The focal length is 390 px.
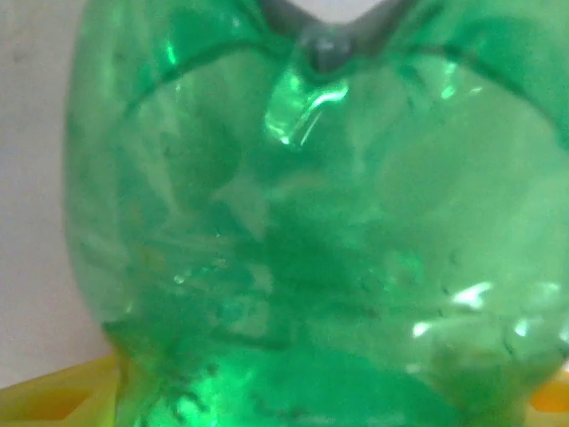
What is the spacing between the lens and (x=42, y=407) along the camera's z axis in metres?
0.07

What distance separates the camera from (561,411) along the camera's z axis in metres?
0.06

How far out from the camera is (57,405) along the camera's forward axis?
0.237ft

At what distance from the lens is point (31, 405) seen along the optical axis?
0.220ft

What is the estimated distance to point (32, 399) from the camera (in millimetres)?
68

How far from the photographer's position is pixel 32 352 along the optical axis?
109mm

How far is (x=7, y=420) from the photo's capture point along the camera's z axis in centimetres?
6.2
